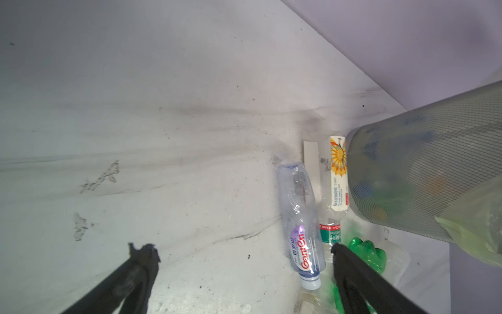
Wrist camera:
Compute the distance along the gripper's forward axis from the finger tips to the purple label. About 11.9 cm, forward only.
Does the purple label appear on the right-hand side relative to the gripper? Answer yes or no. Yes
